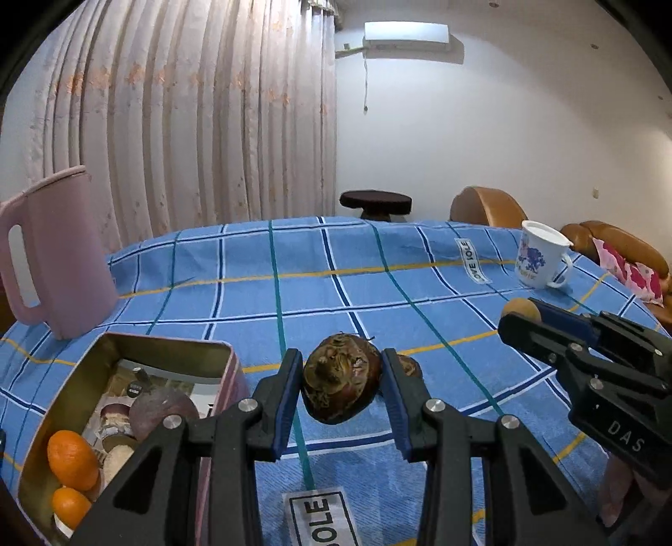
> how wide the dark brown wrinkled fruit near column 341, row 372 is?
About 3.4 cm, judging by the image.
> The dark round stool near column 376, row 203 is how far from the dark brown wrinkled fruit near column 341, row 372?
I get 203.0 cm.
> From this vantage point, how far off is the dark brown wrinkled fruit near column 341, row 372?
Its depth is about 10.4 cm.
